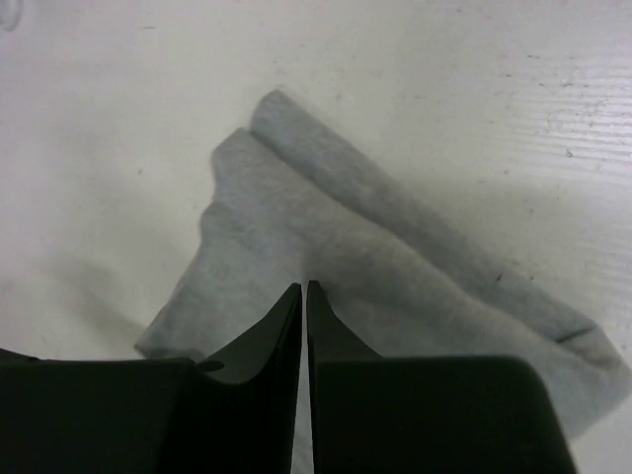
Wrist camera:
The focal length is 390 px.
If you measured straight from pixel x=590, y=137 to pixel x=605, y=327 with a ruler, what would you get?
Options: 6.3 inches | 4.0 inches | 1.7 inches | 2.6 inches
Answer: 2.6 inches
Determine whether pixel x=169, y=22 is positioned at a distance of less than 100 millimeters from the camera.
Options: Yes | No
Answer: No
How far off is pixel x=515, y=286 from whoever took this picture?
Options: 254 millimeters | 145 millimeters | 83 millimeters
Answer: 145 millimeters
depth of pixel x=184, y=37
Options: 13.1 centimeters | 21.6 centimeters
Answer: 21.6 centimeters
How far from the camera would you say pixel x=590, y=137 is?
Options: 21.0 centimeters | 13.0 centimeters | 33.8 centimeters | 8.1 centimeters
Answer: 13.0 centimeters
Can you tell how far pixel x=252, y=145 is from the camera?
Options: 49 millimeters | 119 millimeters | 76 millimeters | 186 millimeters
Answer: 186 millimeters
